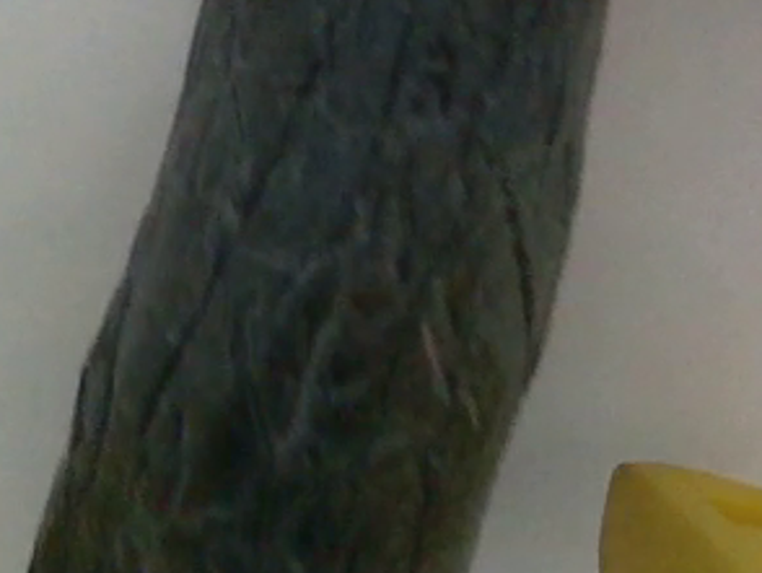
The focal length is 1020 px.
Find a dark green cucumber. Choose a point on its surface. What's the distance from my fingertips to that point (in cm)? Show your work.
Where the fingertips would meet: at (266, 521), depth ≈ 9.3 cm
Dark green cucumber: at (382, 190), depth ≈ 6.7 cm
Forward = object depth - fingertip depth = 6.7 - 9.3 = -2.6 cm
Right of the fingertips ≈ 0.7 cm
Down from the fingertips ≈ -3.2 cm
Straight-line distance = √(forward² + right² + down²) = √((-2.6)² + 0.7² + (-3.2)²) = 4.2 cm
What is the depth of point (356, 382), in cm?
6.7
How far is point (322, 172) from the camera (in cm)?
6.8
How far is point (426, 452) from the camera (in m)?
0.068
